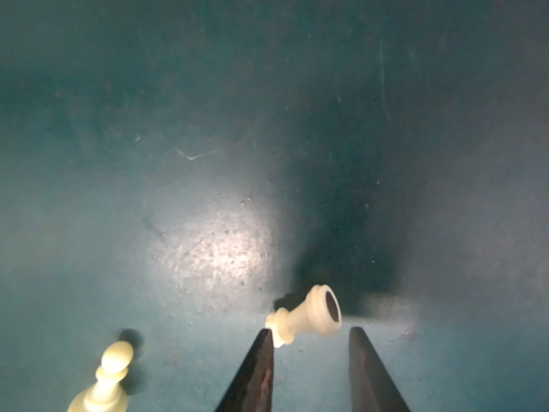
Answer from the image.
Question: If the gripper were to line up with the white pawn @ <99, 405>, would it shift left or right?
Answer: left

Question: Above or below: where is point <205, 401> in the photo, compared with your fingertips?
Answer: below

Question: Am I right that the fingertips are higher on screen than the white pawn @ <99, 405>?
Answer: yes

